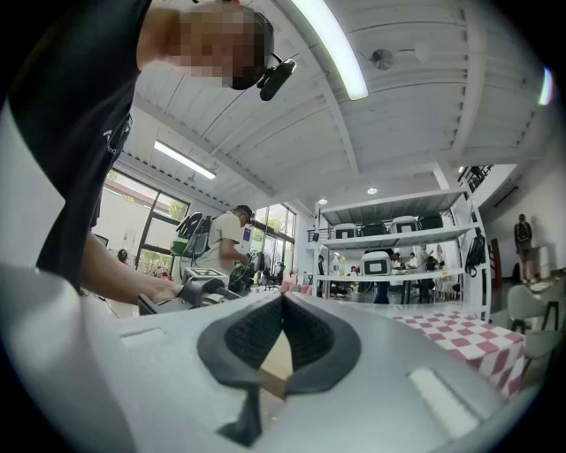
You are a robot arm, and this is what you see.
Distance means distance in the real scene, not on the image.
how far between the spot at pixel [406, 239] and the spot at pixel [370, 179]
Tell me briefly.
Around 1.4 m, point to point.
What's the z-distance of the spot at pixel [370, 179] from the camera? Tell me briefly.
It's roughly 2.2 m from the lens.
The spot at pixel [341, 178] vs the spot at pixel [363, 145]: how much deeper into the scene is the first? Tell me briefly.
0.6 m, approximately.
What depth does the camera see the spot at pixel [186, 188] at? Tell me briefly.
Somewhere near 3.5 m.
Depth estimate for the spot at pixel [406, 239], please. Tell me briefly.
It's roughly 1.3 m from the lens.
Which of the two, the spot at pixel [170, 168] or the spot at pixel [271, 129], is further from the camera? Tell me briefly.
The spot at pixel [170, 168] is farther.
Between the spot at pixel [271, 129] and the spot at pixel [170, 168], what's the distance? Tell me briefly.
3.0 m
